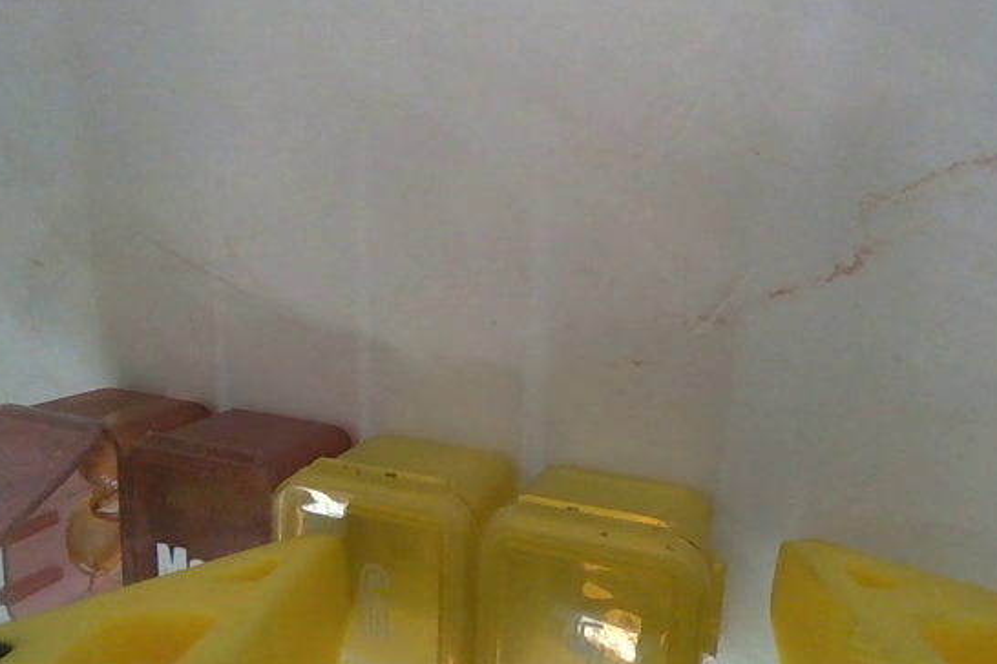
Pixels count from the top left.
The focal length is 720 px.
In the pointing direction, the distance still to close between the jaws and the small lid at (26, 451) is 1.7 cm.
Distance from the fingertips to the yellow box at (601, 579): 1.2 cm.
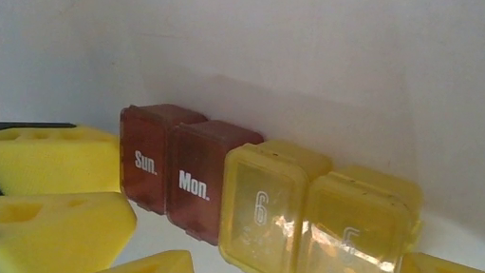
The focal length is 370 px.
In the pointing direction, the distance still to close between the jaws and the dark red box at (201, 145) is 3.9 cm.
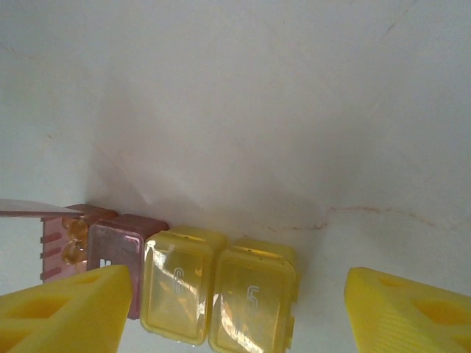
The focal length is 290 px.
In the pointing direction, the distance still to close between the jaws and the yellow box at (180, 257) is 1.3 cm.
